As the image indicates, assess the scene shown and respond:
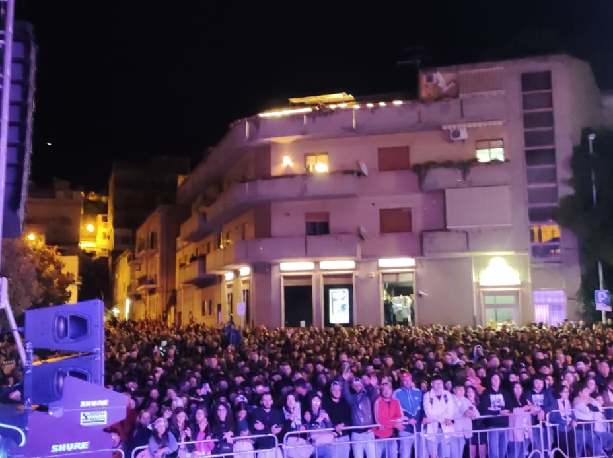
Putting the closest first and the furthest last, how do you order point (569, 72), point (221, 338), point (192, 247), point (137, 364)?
point (137, 364)
point (221, 338)
point (569, 72)
point (192, 247)

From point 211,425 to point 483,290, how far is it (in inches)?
921

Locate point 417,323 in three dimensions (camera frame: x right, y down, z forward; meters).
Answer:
(4.73, 4.07, 30.88)

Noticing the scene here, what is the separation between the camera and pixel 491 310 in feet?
99.9

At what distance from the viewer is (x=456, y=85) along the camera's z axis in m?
31.1

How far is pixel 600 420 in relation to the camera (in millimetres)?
10000

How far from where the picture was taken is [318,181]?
104ft

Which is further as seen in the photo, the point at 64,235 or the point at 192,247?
the point at 64,235

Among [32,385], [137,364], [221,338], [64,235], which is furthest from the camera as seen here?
[64,235]

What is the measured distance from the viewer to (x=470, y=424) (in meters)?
9.54

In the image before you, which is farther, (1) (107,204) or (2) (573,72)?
(1) (107,204)

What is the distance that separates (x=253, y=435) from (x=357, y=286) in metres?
23.7

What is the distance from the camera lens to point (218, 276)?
41075 millimetres

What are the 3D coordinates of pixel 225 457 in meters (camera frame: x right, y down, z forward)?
(-0.96, 2.70, 8.42)

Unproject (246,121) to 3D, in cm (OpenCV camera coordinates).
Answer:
(-283, -503, 3286)

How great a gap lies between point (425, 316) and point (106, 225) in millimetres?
48559

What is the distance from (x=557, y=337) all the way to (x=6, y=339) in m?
13.4

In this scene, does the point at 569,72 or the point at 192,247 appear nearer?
the point at 569,72

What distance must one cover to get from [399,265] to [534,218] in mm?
6023

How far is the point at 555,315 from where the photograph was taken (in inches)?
1155

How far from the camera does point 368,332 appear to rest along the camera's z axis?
2173 centimetres

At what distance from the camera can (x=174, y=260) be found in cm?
5197

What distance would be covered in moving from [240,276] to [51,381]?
101ft
